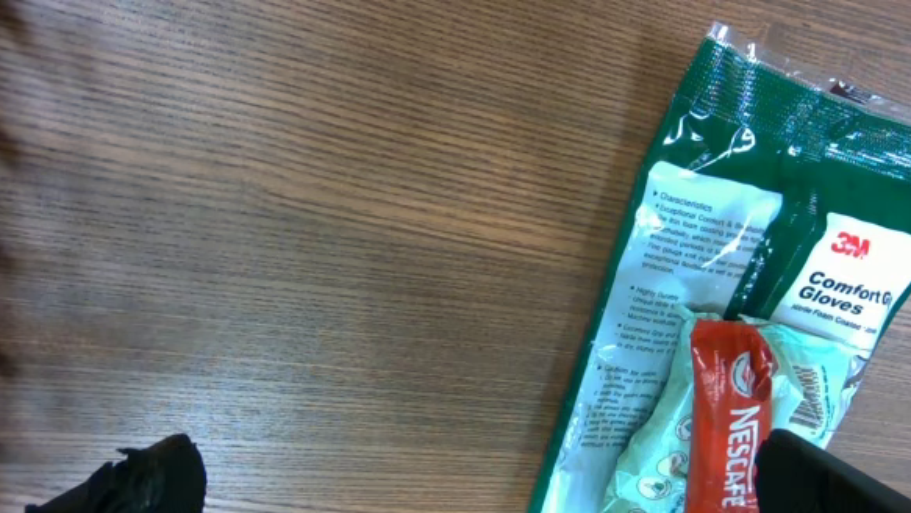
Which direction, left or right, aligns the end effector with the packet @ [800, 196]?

right

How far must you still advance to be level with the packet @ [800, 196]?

11.1 cm.

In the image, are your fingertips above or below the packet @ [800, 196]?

Below.

